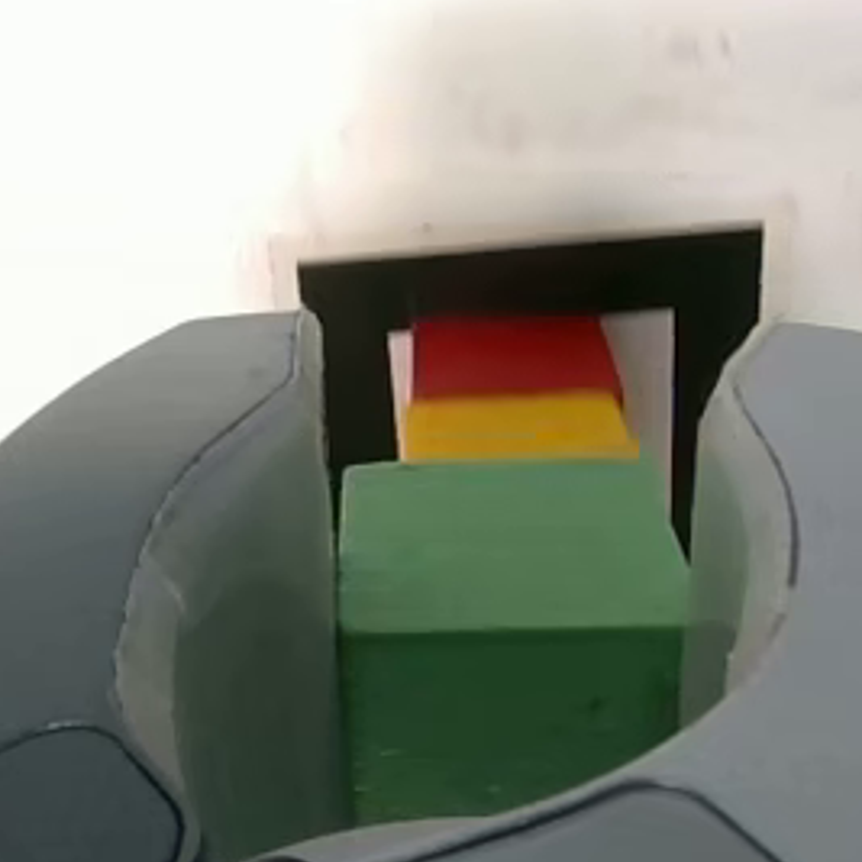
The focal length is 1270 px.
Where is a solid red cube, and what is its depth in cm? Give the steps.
Pixel: (498, 356)
Opposite edges: (414, 358), (611, 358)
Size in the image = 611 − 414 = 197 px
Physical size ≈ 3.9 cm
Distance from the camera = focal length × physical size ÷ size in the image = 1270 × 3.9 ÷ 197 = 25.1 cm
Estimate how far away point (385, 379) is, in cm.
27.9
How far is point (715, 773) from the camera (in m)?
0.063
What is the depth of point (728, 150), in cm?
25.2
